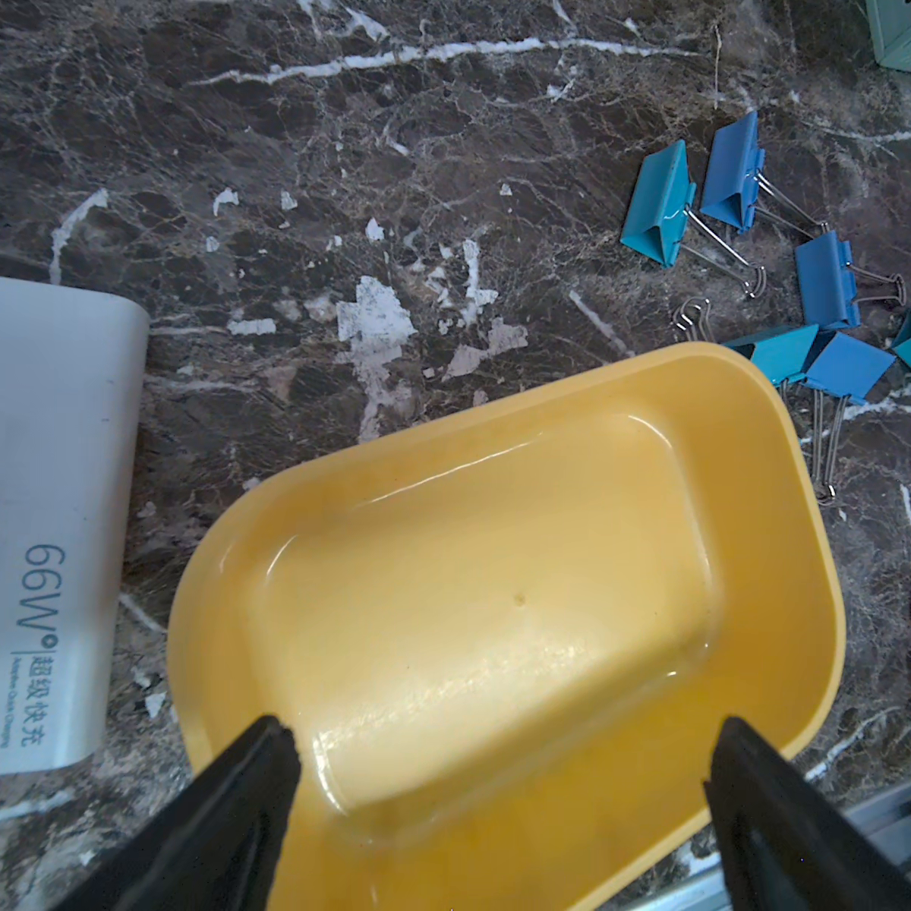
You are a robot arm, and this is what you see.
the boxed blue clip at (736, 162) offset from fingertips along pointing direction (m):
0.26
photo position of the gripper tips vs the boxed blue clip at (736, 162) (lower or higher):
lower
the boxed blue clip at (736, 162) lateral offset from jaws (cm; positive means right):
+13
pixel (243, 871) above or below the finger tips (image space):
below
